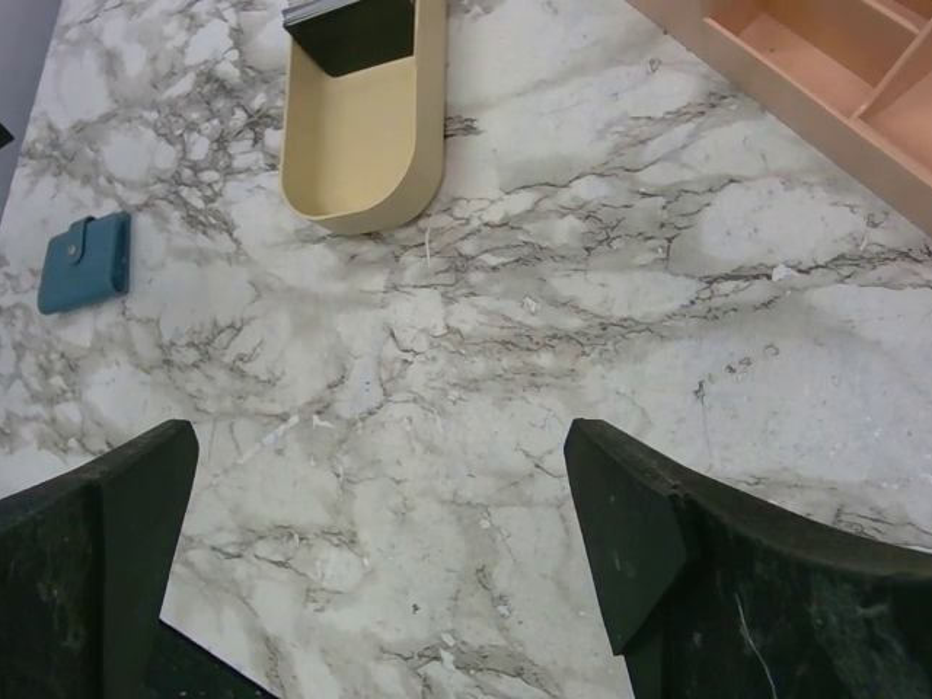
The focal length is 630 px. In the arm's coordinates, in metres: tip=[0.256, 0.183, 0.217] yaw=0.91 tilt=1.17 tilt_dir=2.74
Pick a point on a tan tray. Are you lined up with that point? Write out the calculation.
Tan tray: at (366, 117)
Going straight down, the gripper lands at: (601, 465)
Gap right in the image ≈ -0.138 m
Gap up in the image ≈ 0.237 m
Image right, in the arm's axes = (cos(yaw), sin(yaw)) = (cos(0.91), sin(0.91)) = (0.614, 0.790)
Image up, in the arm's axes = (-sin(yaw), cos(yaw)) = (-0.790, 0.614)
Move = gap right · image right + gap up · image up = -0.138 · (0.614, 0.790) + 0.237 · (-0.790, 0.614) = (-0.272, 0.036) m
Goal = tip + move = (0.256, 0.183) + (-0.272, 0.036) = (-0.016, 0.219) m
Length of the move = √((-0.272)² + 0.036²) = 0.274 m
Lined up (within 0.02 m)? 0.274 ≥ 0.02, so no
